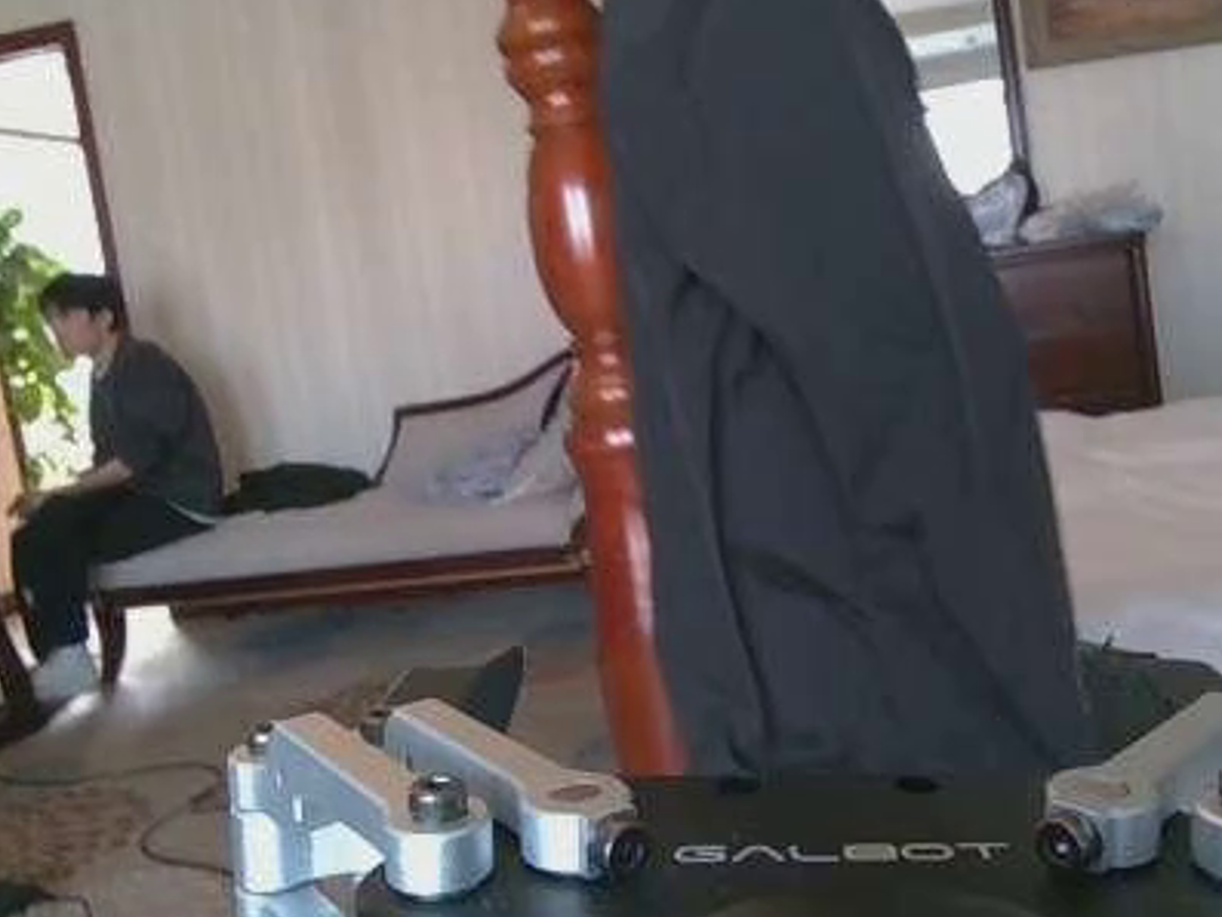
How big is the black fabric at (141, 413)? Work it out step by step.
Real size ~ 42.5 cm
Edge pixels: (92, 382), (219, 463)
Size in pixels = sqrt((219 - 92)**2 + (463 - 382)**2) = 151 px
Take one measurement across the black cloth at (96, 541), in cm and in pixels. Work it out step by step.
Real size ~ 45.4 cm
Edge pixels: (22, 610), (146, 495)
Size in pixels = sqrt((146 - 22)**2 + (610 - 495)**2) = 169 px
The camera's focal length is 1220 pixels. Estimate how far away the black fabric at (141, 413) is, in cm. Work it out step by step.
Distance from the camera = focal length * real size / size in pixels = 1220 * 42.5 / 151 = 343.4 cm
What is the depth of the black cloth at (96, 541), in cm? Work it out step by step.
Distance from the camera = focal length * real size / size in pixels = 1220 * 45.4 / 169 = 327.7 cm
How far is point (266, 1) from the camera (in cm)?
405.4
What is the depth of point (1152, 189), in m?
3.654
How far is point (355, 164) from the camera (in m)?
4.061
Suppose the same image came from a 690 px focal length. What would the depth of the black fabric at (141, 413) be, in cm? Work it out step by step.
Distance from the camera = focal length * real size / size in pixels = 690 * 42.5 / 151 = 194.2 cm
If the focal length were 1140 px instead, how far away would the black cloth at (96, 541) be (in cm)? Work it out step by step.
Distance from the camera = focal length * real size / size in pixels = 1140 * 45.4 / 169 = 306.2 cm
